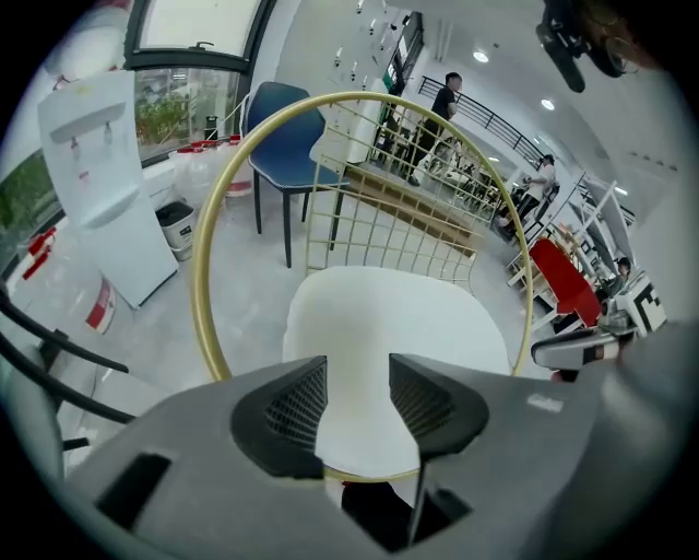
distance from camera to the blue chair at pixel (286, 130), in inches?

About 25.0 in from the camera.

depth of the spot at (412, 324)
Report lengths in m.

About 0.260 m from the camera.

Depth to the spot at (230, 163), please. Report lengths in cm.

I'd estimate 9.6 cm.

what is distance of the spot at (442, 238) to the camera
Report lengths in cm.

Maybe 168.1 cm.

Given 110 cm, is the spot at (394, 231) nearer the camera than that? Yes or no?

no

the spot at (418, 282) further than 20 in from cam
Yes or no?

no

